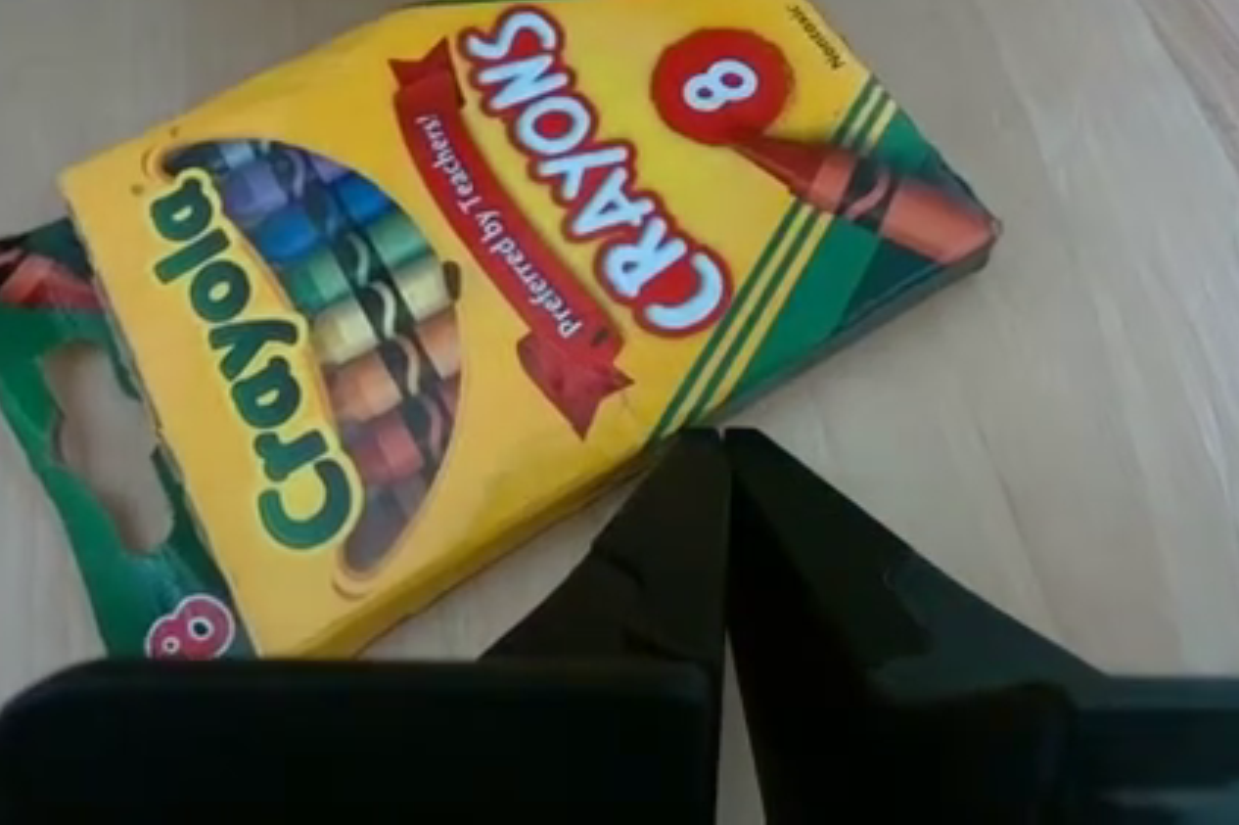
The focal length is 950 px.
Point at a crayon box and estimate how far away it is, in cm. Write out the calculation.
Position in the image: (527, 224)
Edges: (57, 505), (829, 29)
Span in the image = √((829 − 57)² + (505 − 29)²) = 907 px
Physical span ≈ 12.3 cm
Depth = focal length × physical span / span in the image = 950 × 12.3 / 907 = 12.9 cm
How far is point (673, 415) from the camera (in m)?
0.117
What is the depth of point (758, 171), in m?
0.128
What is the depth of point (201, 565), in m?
0.115
